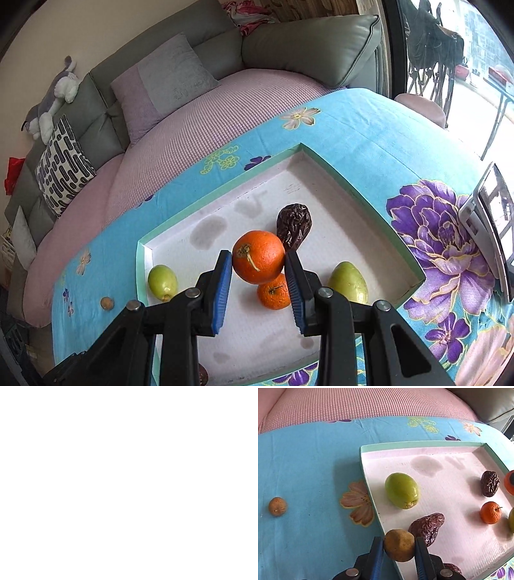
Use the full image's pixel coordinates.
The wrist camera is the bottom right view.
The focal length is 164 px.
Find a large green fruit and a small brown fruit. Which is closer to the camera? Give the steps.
Large green fruit: at (401, 490), depth ≈ 19.4 cm
Small brown fruit: at (399, 545), depth ≈ 11.1 cm
Depths: 11.1 < 19.4
Answer: small brown fruit
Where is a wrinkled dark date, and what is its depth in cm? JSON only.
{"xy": [429, 528], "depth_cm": 17.5}
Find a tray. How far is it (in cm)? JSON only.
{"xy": [461, 477], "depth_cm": 28.2}
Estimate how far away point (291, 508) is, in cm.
18.5
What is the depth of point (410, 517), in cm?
21.4
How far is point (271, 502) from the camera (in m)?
0.163
